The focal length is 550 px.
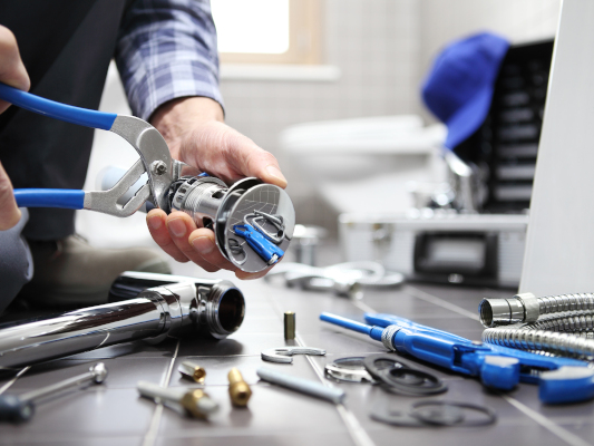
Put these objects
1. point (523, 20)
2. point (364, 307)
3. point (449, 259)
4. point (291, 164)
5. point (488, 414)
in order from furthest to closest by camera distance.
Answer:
point (291, 164), point (523, 20), point (449, 259), point (364, 307), point (488, 414)

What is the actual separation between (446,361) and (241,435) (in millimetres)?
190

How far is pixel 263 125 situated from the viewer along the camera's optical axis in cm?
283

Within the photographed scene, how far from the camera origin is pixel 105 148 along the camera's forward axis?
4.25 ft

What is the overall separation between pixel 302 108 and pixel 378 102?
0.40 metres

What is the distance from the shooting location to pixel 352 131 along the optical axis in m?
2.08

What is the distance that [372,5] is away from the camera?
285 centimetres

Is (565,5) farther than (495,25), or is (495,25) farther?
(495,25)

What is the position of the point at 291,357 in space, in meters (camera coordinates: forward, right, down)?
(0.52, -0.01, 0.13)

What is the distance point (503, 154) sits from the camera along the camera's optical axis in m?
1.23

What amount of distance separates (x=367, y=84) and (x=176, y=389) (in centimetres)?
266

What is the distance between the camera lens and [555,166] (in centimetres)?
62

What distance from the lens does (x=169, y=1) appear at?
778mm

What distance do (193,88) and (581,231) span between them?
48 cm

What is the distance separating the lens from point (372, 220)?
4.01ft

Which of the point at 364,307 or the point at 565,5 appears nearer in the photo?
the point at 565,5

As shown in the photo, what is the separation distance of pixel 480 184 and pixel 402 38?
73.1 inches

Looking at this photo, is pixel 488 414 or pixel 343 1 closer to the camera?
pixel 488 414

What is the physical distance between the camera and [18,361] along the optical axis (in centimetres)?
44

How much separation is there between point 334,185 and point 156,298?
66.6 inches

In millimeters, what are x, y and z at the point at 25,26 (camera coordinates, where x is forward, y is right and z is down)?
(693, -341, -247)

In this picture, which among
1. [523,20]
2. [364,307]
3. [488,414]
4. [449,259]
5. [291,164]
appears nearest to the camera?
[488,414]

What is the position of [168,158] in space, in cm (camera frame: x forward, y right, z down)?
(52, -12, -6)
